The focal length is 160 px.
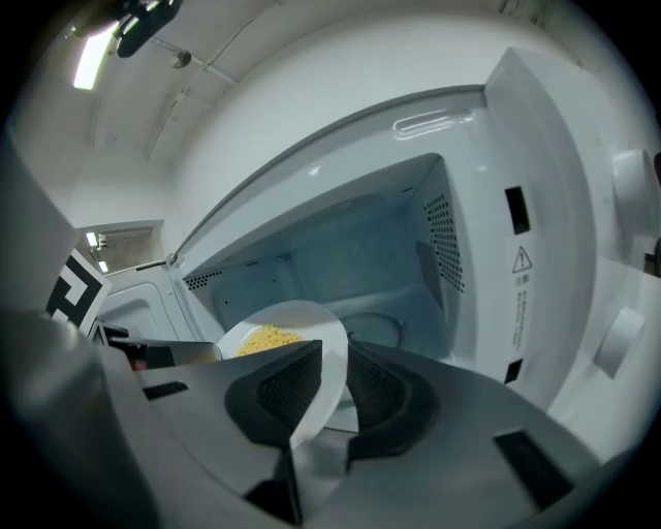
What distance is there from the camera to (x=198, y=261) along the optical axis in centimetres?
13.7

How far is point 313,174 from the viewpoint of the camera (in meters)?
0.080

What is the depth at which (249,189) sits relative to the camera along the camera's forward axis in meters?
0.095

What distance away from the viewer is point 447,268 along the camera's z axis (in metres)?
0.109

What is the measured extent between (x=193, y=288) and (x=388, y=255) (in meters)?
0.370

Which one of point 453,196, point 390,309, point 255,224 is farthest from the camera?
point 390,309

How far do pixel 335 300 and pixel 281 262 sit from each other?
172 millimetres

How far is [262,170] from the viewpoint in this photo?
0.088m

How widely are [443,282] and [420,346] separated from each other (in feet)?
0.335

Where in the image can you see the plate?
(334,360)

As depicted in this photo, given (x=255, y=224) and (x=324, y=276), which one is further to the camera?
(x=324, y=276)

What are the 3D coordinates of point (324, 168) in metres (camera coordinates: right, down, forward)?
(-0.004, -0.051, 0.077)

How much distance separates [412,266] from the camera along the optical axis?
12.94 inches

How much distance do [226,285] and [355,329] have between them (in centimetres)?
24.1

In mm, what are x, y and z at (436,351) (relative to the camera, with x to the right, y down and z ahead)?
(124, 106, 152)

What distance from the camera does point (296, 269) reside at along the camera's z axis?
41.9 cm

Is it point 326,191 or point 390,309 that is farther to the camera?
point 390,309

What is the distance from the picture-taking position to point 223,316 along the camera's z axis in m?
0.210
